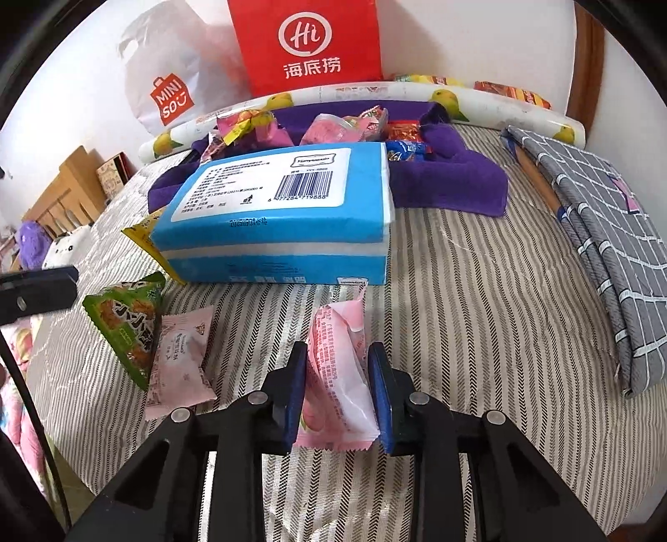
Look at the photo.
Measured from the camera, the closer of the spot at pixel (502,209) and the spot at pixel (312,307) is the spot at pixel (312,307).
Depth comparison of the spot at pixel (479,104) and the spot at pixel (199,385): the farther is the spot at pixel (479,104).
The distance separating the spot at pixel (502,209) and the spot at pixel (312,307) is roughly 18.0 cm.
Looking through the camera, the spot at pixel (473,304) is about 14.5 cm away.
Looking at the spot at pixel (504,159) and the spot at pixel (552,328), what sits nearer the lens is the spot at pixel (552,328).
A straight line from the spot at pixel (199,385) to the spot at pixel (479,104) would be 46.1 cm long.
The distance separating the spot at pixel (473,304) and the spot at pixel (552,328) is roughly 6.3 cm.
